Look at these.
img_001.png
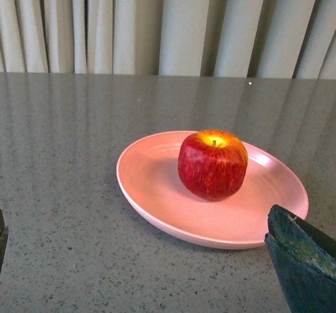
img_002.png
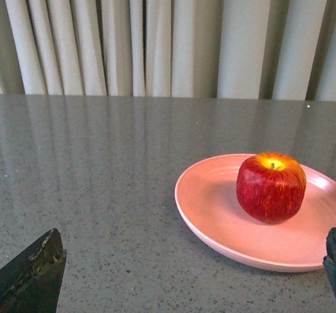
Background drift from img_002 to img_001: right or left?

Left.

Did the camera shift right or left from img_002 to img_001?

Right.

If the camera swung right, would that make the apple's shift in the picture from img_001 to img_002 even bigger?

No.

